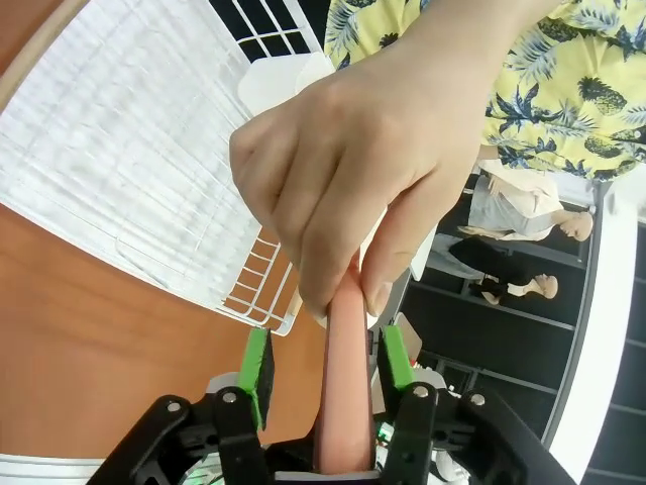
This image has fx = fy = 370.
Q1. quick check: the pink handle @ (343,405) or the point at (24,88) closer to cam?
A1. pink handle @ (343,405)

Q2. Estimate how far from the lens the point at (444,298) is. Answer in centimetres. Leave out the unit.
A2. 470.5

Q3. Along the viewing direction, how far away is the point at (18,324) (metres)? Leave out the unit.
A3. 0.272

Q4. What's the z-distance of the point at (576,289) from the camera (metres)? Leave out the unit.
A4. 4.008

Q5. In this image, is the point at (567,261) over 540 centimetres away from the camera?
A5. no

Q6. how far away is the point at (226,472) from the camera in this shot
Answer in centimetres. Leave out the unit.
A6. 7.5

